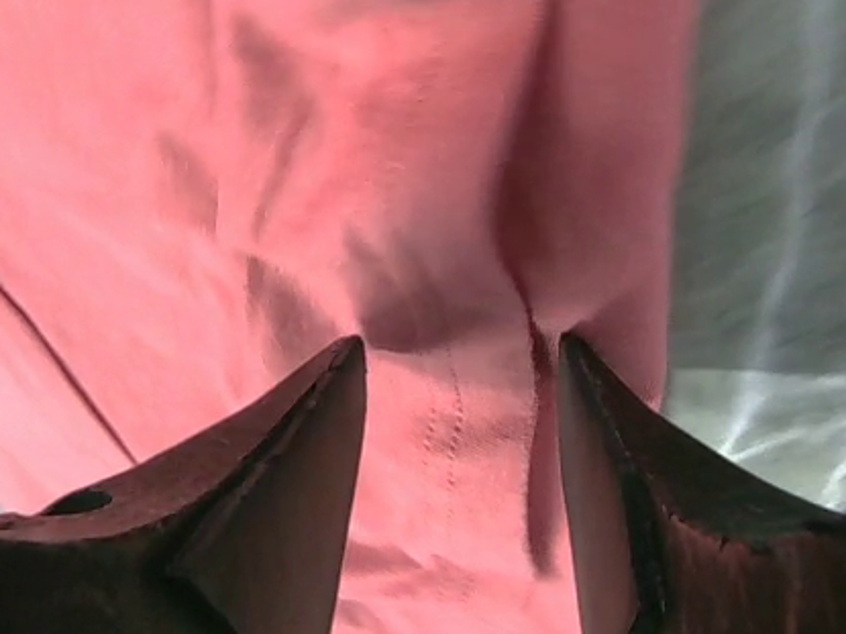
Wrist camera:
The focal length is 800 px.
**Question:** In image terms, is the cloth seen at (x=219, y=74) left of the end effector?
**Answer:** Yes

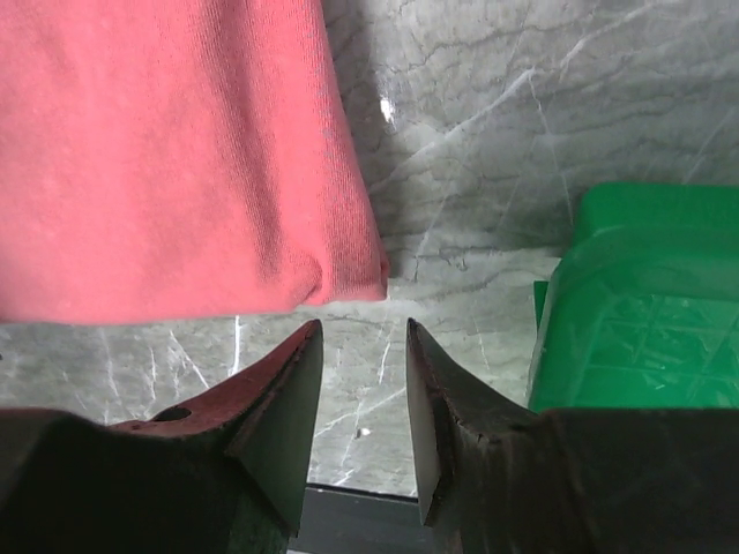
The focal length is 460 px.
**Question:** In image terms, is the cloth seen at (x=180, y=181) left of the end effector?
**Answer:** Yes

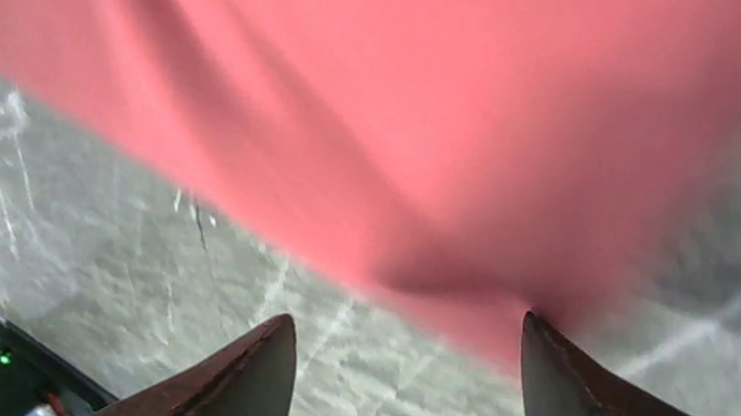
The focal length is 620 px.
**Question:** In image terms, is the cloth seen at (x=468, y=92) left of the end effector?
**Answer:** No

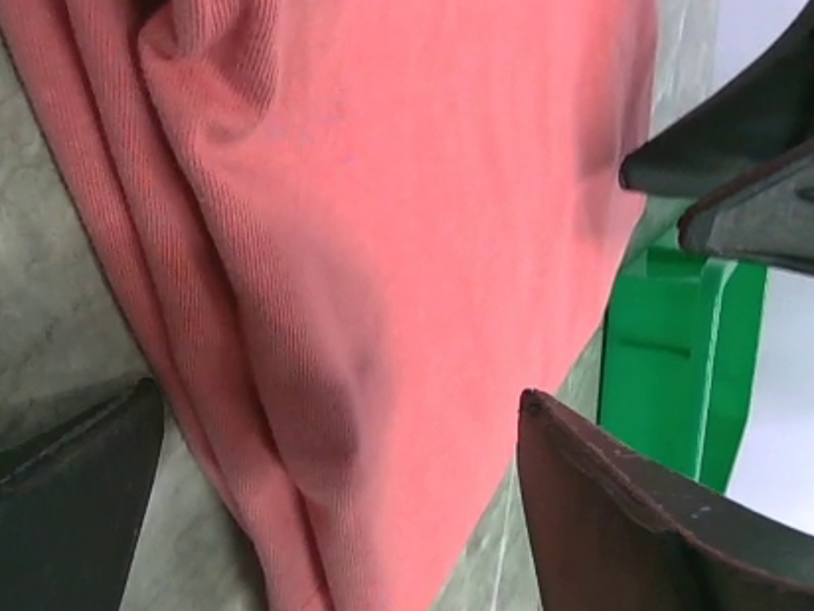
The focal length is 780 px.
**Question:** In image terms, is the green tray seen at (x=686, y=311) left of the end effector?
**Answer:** No

